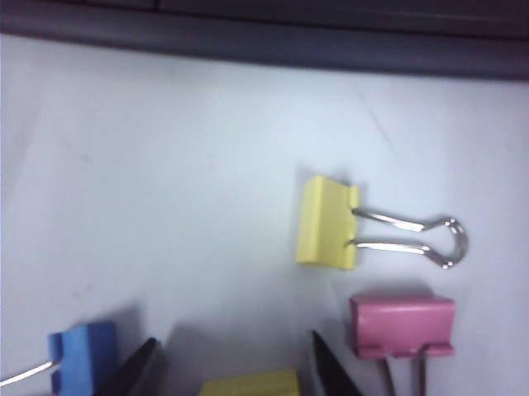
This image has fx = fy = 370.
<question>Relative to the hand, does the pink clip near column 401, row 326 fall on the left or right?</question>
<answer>Right.</answer>
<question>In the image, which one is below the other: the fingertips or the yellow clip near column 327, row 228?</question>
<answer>The fingertips.</answer>
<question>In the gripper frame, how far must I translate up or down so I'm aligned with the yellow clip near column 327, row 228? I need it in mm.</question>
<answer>24 millimeters up.</answer>
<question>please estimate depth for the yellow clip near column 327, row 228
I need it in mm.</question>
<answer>99 millimeters.</answer>
